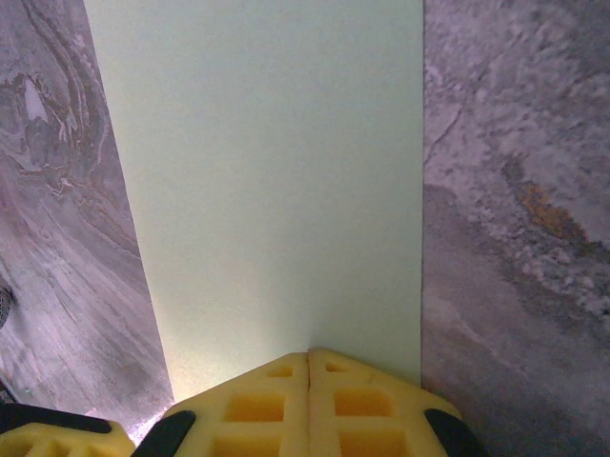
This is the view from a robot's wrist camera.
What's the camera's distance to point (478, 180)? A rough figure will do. Point (478, 180) sits about 6 cm away.
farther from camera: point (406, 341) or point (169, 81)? Point (169, 81) is the more distant one.
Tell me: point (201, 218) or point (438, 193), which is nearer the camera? That's point (438, 193).
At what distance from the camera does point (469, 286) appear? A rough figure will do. Estimated at 6 cm.
